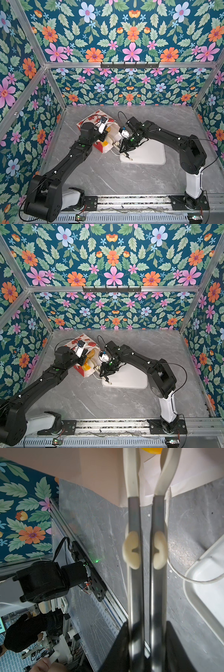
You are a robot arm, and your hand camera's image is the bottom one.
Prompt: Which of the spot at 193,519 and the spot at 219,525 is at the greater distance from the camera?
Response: spot at 193,519

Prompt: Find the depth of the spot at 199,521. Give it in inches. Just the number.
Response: 5.1

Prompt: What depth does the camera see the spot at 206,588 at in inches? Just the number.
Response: 5.5

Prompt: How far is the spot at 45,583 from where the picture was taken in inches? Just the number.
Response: 13.4

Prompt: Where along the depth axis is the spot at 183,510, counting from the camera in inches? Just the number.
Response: 5.6

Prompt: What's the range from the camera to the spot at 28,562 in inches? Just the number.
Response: 28.8

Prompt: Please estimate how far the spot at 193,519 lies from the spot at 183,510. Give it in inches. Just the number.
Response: 0.7

